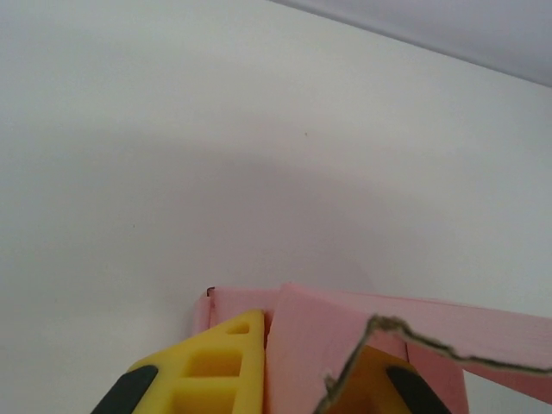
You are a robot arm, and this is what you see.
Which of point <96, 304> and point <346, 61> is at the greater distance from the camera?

point <346, 61>

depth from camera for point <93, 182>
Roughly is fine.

8 inches

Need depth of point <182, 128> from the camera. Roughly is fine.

10 inches

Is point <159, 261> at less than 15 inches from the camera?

yes

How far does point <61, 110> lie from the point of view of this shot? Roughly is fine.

9 inches

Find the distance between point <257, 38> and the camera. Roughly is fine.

13 inches

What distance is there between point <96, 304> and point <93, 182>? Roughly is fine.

3 inches

